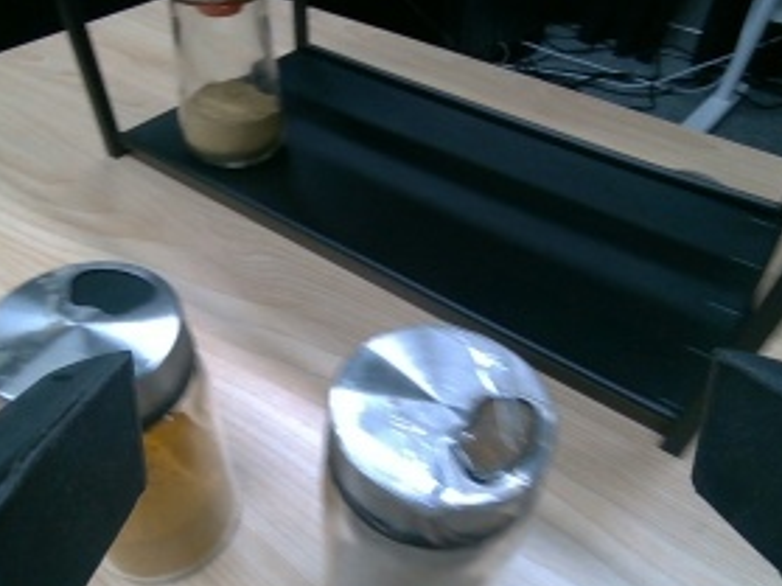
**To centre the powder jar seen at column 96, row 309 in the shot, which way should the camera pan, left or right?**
left

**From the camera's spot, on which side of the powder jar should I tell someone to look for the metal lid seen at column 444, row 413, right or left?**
right

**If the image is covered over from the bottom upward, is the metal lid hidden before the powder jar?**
yes

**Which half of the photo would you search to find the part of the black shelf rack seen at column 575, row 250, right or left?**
right

